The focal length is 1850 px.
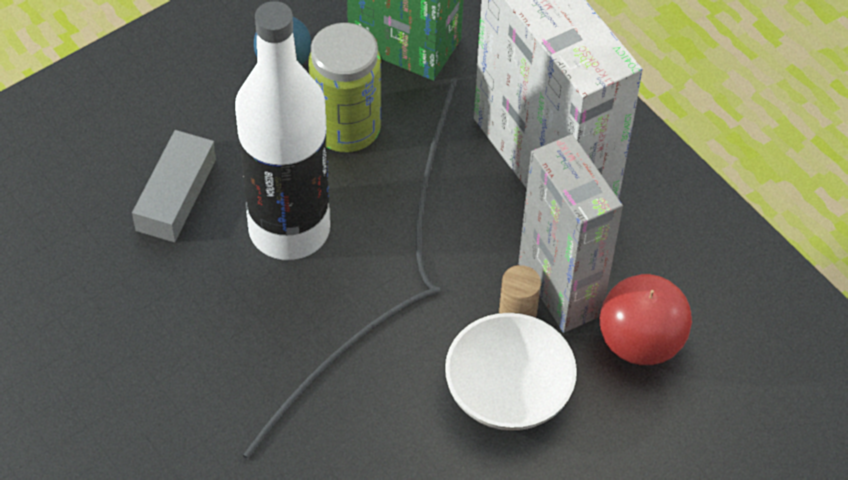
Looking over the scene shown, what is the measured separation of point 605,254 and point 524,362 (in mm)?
132

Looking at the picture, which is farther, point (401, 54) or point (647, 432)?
point (401, 54)

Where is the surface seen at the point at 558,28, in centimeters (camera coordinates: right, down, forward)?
(11.6, -18.3, 159.7)

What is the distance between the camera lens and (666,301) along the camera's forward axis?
1.610m

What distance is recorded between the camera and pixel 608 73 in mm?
1571

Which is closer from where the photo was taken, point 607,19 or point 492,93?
point 492,93

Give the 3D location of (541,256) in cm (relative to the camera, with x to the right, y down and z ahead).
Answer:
(10.5, 1.5, 164.8)

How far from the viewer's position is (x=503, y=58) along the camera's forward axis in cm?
167.5

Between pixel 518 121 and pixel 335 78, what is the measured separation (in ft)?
0.570

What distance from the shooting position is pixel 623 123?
162.9 cm

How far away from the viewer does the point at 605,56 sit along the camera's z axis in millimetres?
1581

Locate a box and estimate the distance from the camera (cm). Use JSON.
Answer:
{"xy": [569, 231], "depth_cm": 155.9}

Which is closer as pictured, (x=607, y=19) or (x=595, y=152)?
(x=595, y=152)

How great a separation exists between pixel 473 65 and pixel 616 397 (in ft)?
1.297

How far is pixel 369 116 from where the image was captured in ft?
5.723

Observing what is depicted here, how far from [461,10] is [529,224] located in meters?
0.283

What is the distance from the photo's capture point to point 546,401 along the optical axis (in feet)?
5.336

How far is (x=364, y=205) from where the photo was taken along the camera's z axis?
1748mm

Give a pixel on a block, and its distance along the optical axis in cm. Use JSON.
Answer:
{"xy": [174, 186], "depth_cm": 172.0}
